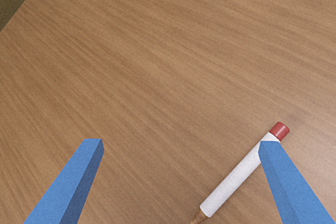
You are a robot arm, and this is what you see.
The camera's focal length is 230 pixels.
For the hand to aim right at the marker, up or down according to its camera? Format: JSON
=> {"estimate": "down"}
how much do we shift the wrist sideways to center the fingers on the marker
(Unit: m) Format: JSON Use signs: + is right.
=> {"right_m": 0.047}
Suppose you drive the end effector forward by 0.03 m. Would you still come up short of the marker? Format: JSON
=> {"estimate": true}
